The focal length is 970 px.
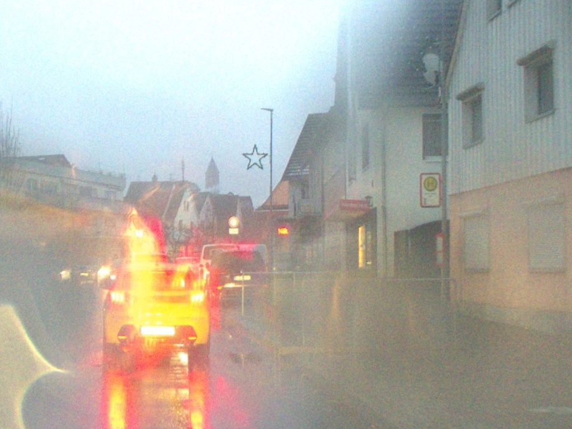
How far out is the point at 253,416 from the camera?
975 cm

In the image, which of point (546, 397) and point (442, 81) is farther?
point (442, 81)

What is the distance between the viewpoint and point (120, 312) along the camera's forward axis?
1452cm

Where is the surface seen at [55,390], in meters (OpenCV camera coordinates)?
(-2.69, 1.96, 11.14)

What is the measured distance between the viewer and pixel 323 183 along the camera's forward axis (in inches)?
1928

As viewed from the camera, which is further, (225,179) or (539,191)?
(225,179)

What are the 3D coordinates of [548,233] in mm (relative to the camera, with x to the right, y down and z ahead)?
(4846, 351, 18709)

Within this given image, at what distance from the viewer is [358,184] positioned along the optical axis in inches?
1337

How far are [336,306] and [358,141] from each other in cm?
1091

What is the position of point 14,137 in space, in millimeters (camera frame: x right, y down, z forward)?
(-12128, -3316, 42769)

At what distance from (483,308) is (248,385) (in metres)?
11.2

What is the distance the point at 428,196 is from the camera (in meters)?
23.6

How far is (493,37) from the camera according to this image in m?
21.4

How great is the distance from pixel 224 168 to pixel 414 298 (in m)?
31.6

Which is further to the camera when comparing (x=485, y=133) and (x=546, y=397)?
(x=485, y=133)

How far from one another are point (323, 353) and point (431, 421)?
6.24 m

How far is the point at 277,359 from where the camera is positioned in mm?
15640

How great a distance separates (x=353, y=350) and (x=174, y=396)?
3061 mm

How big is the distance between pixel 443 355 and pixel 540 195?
5.25m

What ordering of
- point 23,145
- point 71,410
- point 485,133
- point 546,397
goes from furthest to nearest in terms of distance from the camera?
point 23,145 > point 485,133 > point 546,397 > point 71,410

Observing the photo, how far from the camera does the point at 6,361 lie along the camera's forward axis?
1434cm

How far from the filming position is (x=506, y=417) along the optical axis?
9.44 meters

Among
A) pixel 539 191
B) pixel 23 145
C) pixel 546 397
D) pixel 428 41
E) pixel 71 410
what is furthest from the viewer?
pixel 23 145
